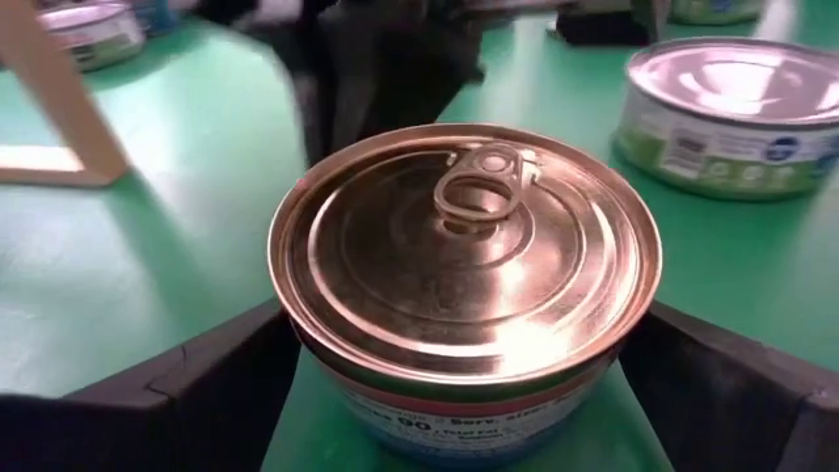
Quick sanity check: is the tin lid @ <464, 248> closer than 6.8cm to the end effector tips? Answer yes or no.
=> Yes.
